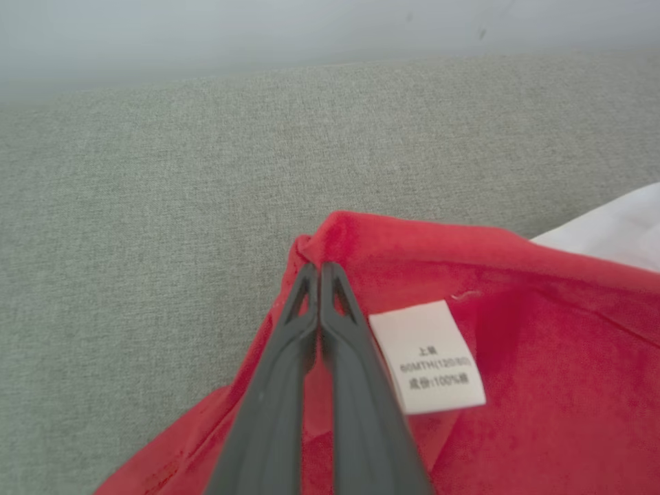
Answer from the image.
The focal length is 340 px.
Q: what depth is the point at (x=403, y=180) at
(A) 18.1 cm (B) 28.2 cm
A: (A) 18.1 cm
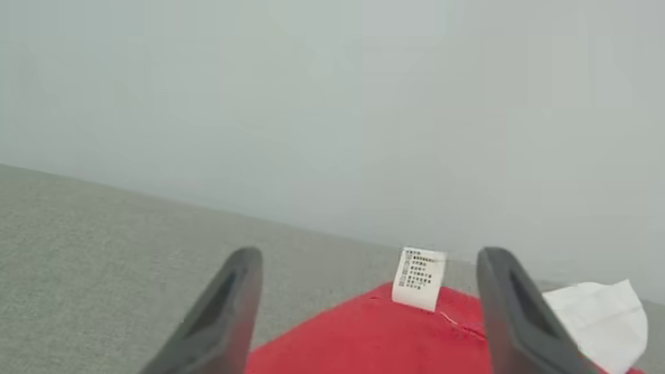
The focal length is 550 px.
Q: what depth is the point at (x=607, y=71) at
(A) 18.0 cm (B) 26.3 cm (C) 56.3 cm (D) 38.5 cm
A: (C) 56.3 cm
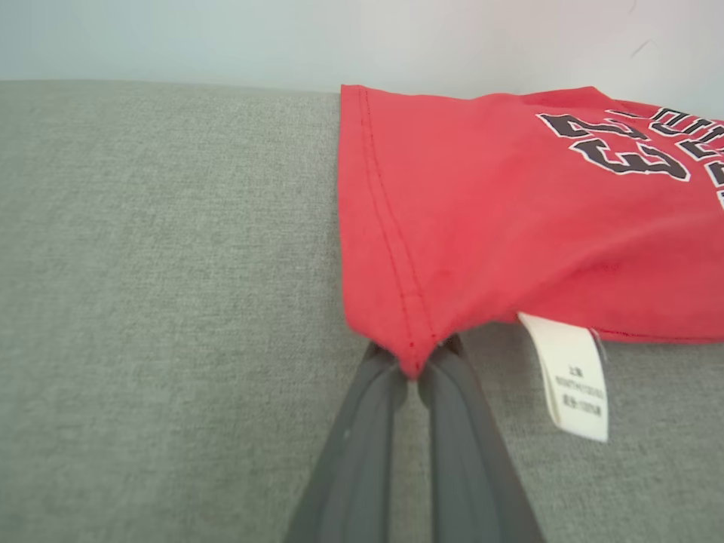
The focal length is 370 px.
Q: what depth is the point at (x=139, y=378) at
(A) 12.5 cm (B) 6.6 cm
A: (A) 12.5 cm
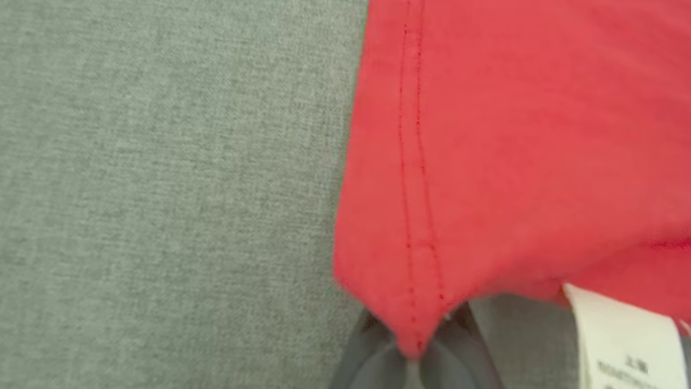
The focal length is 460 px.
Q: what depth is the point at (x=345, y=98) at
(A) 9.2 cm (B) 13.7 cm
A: (B) 13.7 cm
